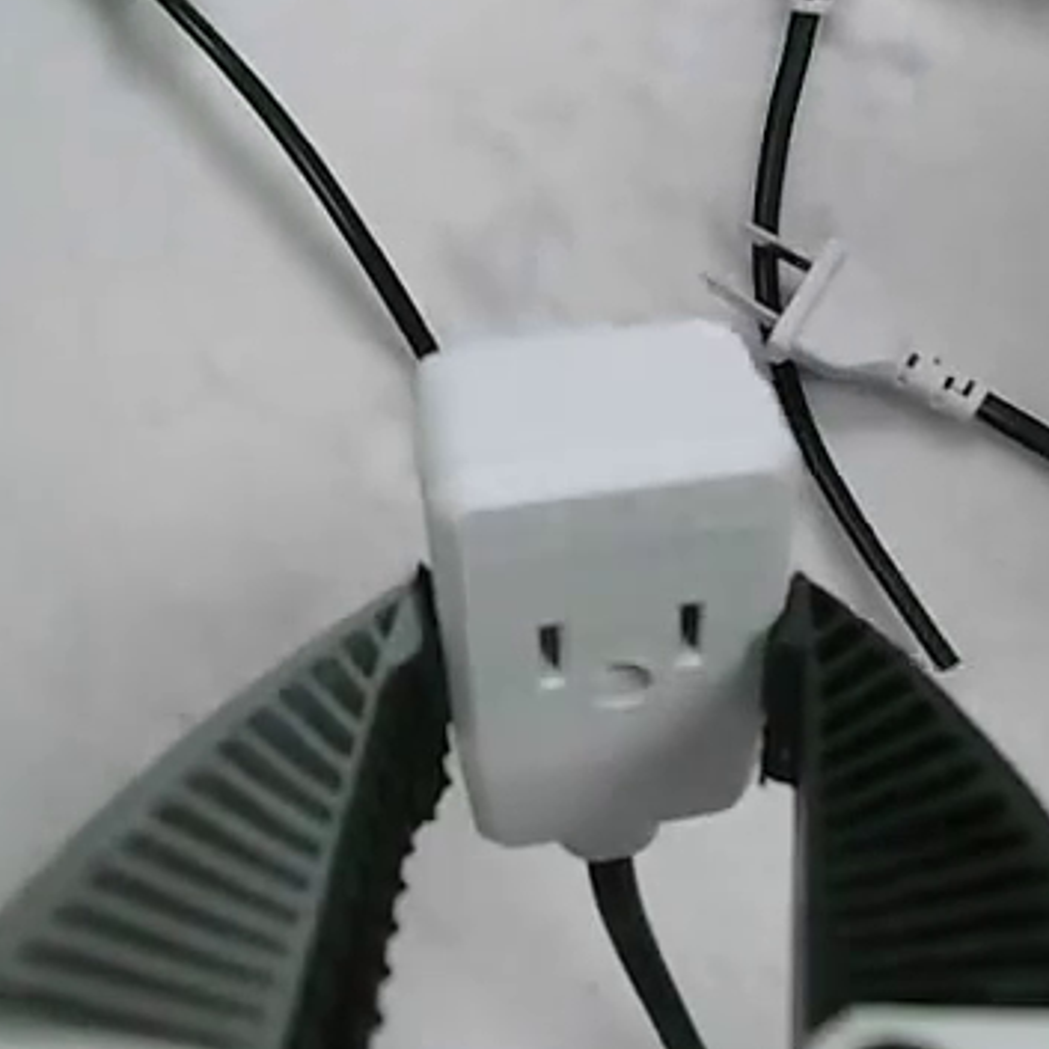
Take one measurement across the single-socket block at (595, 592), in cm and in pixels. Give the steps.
Physical span ≈ 3.0 cm
Edge pixels: (442, 608), (791, 573)
Span in pixels = √((791 - 442)² + (608 - 573)²) = 351 px
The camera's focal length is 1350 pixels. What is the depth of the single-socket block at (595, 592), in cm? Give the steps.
Distance from the camera = focal length · physical span / span in pixels = 1350 · 3.0 / 351 = 11.5 cm
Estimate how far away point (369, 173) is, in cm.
26.1
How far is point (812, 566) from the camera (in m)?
0.24
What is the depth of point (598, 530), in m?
0.11
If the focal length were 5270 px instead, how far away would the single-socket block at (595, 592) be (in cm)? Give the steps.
Distance from the camera = focal length · physical span / span in pixels = 5270 · 3.0 / 351 = 45.0 cm
